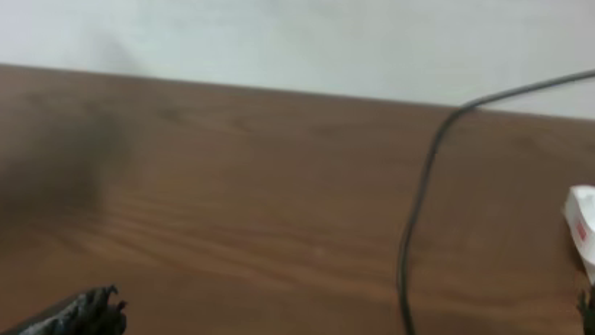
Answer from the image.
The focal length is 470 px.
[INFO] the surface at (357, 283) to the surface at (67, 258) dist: 22.5 centimeters
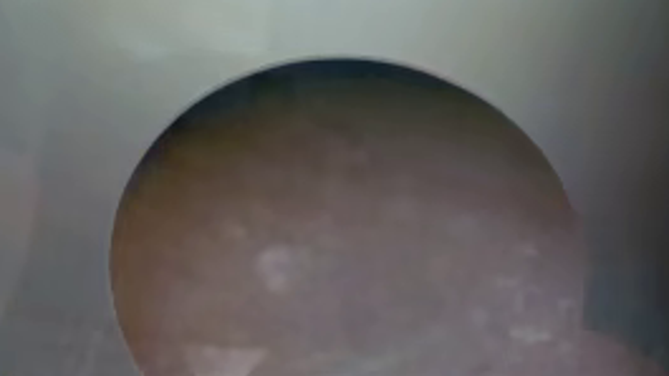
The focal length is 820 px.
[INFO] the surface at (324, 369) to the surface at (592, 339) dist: 2.8 centimeters
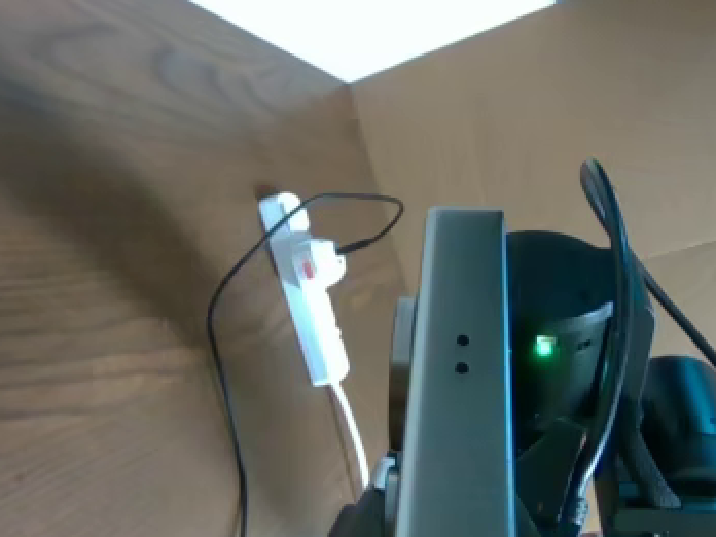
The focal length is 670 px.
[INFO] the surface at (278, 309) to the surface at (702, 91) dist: 68.1 centimeters
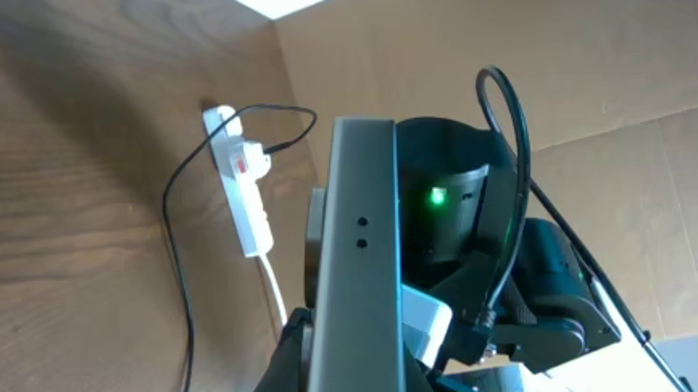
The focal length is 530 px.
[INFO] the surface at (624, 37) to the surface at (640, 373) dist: 78.8 centimeters
